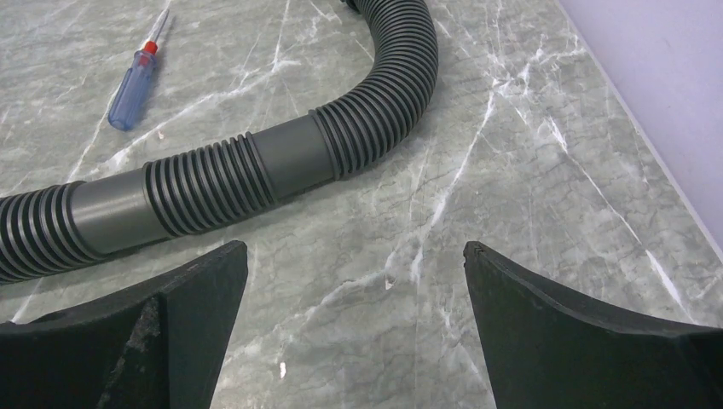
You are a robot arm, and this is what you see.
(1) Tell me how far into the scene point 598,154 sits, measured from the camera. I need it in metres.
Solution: 0.255 metres
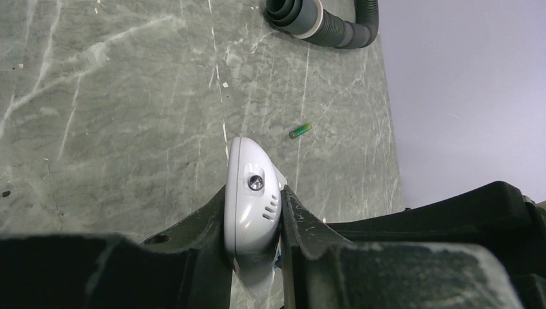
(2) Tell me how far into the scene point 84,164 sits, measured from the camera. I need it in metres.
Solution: 0.185 metres
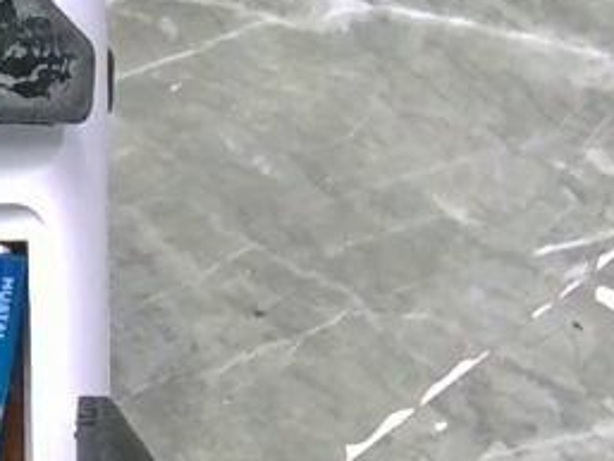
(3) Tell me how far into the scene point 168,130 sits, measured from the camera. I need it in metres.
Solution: 0.333 metres
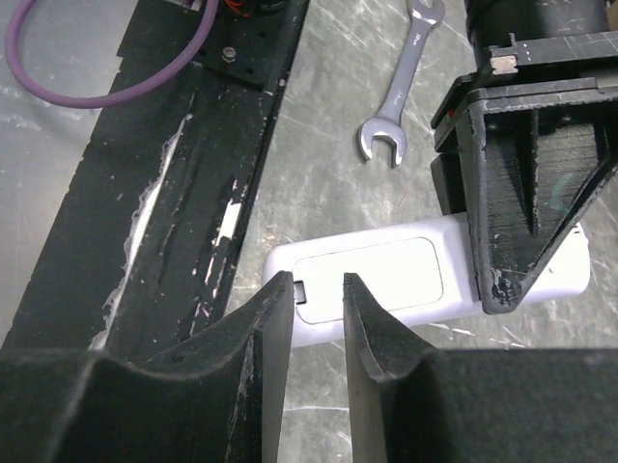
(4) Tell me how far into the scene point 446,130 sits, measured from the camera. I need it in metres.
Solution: 0.188 metres
